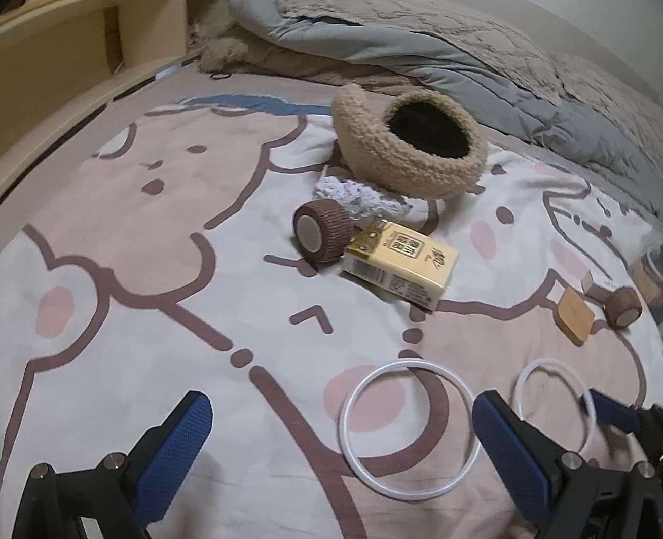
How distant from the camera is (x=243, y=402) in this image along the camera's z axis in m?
0.156

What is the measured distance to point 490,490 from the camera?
124 millimetres

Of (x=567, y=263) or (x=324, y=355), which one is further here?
(x=567, y=263)

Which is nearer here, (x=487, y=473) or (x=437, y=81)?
(x=487, y=473)

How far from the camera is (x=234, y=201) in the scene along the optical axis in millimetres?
281

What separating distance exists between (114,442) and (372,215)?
24.1 centimetres

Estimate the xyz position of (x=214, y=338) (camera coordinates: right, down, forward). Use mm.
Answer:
(-73, 42, 181)

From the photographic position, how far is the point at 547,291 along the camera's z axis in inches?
9.16

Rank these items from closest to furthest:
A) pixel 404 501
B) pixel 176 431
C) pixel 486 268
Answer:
pixel 176 431
pixel 404 501
pixel 486 268

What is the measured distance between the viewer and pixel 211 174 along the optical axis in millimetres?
301

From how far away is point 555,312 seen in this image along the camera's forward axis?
21.4 cm

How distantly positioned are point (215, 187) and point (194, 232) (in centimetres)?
6.7

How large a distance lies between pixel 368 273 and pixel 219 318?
0.106 meters

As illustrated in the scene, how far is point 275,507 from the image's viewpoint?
117 millimetres

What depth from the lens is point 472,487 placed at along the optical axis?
0.416 feet

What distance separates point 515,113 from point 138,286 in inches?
28.15

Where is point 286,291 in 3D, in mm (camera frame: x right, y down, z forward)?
(-31, 15, 216)

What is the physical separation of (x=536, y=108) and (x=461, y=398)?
0.669 meters

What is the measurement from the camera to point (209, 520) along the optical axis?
106 mm

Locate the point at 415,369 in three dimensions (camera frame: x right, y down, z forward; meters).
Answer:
(0.052, 0.060, 0.178)

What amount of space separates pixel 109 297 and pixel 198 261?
7.5 centimetres

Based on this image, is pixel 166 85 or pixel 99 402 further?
pixel 166 85

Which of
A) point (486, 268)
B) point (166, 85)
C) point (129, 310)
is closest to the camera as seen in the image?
point (129, 310)
